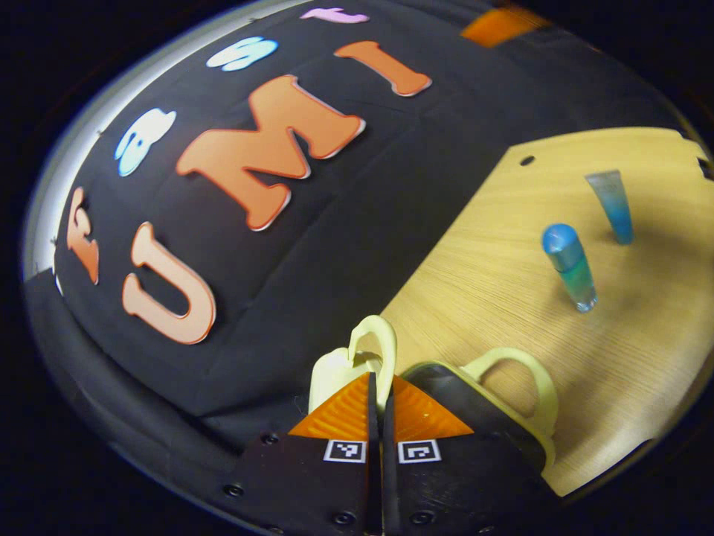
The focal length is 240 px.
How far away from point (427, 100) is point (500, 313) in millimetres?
648

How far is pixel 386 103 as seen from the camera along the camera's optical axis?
1.669ft

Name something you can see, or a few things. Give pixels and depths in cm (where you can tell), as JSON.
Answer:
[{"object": "counter", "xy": [647, 372]}, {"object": "suitcase", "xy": [498, 417]}, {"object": "bottle", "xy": [569, 266], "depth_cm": 16.4}]

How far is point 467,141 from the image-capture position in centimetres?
58.6

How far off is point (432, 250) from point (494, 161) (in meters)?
0.435

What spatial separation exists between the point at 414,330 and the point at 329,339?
0.273m

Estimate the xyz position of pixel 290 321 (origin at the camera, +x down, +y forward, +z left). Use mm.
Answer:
(161, 609, 181)

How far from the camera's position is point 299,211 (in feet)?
1.789

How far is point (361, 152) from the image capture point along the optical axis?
545 mm

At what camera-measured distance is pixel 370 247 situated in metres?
0.621

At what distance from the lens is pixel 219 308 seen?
540mm

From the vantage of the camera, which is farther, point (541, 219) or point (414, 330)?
point (414, 330)

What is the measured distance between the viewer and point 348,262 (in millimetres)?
614

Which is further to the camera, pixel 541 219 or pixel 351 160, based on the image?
pixel 351 160

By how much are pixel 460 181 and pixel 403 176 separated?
0.640ft

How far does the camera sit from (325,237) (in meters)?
0.580

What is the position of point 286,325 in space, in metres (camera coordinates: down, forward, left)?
(0.175, 0.609, 0.193)
